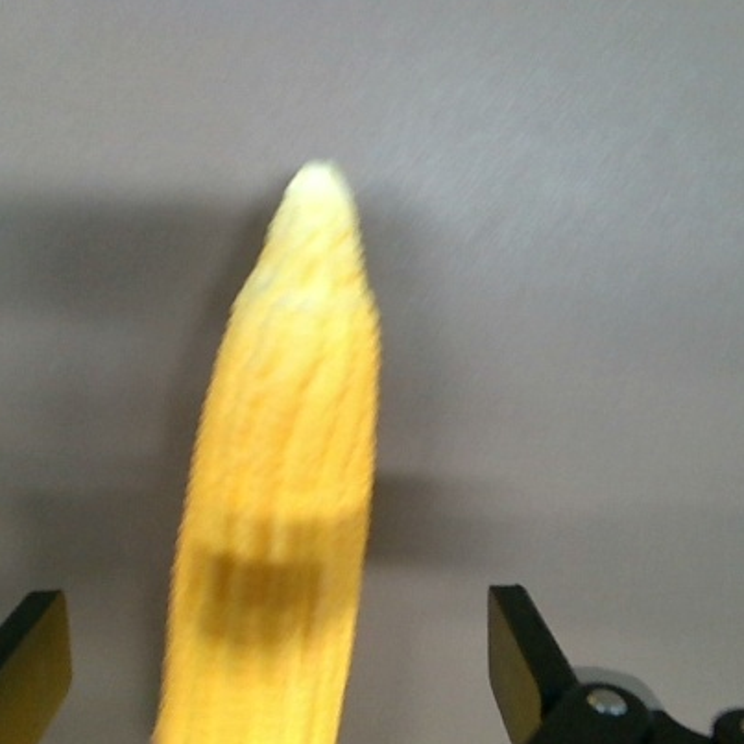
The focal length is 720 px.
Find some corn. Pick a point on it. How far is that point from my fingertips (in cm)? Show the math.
Where the fingertips would meet: at (280, 597), depth ≈ 16.4 cm
Corn: at (279, 490), depth ≈ 15.9 cm
Forward = object depth − fingertip depth = 15.9 − 16.4 = -0.5 cm
Right of the fingertips ≈ 0.0 cm
Down from the fingertips ≈ -2.6 cm
Distance = √(forward² + right² + down²) = √((-0.5)² + 0.0² + (-2.6)²) = 2.6 cm
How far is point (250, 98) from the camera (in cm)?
18.5
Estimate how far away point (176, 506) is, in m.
0.21
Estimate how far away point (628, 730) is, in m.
0.10
